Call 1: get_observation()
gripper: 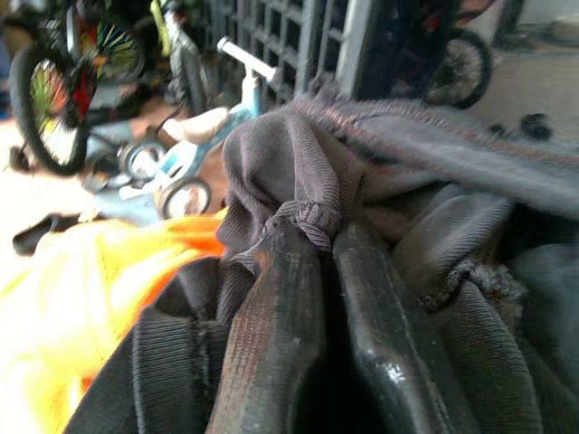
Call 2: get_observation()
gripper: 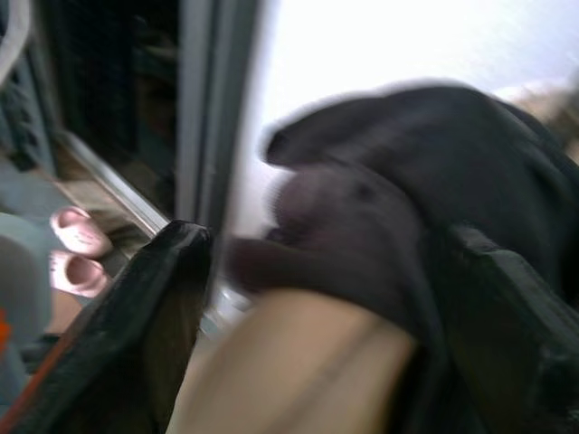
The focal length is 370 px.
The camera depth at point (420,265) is 0.10 m.
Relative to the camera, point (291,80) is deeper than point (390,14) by 0.12 m.
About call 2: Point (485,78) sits 0.34 m from the camera.
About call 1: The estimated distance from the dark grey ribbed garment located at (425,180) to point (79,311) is 0.11 m.
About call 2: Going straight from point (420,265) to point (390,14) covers 0.35 m.
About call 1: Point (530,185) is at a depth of 0.09 m.
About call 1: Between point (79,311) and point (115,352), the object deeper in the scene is point (79,311).
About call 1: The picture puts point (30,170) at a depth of 1.33 m.
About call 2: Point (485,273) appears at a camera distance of 0.07 m.
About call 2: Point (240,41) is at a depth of 0.50 m.
